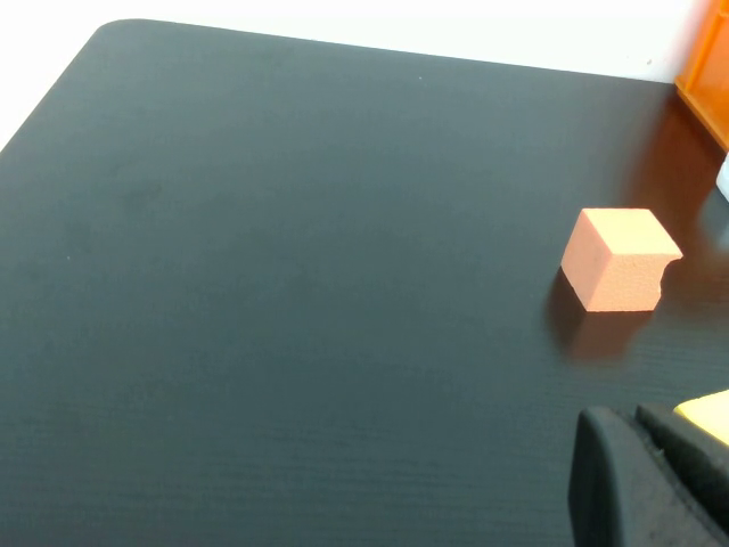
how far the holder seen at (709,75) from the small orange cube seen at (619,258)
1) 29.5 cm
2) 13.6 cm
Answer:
1) 29.5 cm
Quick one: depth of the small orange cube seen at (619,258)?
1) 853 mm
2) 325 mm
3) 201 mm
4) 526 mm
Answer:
2) 325 mm
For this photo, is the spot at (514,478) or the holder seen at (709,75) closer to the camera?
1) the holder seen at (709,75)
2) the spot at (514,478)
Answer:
2) the spot at (514,478)
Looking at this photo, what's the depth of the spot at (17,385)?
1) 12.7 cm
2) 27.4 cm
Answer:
2) 27.4 cm
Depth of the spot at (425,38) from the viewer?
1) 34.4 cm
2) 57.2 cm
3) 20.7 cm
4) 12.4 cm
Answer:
2) 57.2 cm
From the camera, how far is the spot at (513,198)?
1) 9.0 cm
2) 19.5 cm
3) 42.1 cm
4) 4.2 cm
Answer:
3) 42.1 cm
